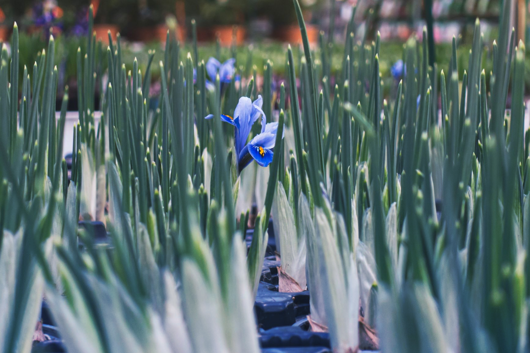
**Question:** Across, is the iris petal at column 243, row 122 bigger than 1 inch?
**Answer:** no

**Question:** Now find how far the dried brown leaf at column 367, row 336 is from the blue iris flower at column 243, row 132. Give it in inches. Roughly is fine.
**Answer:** Approximately 7 inches.

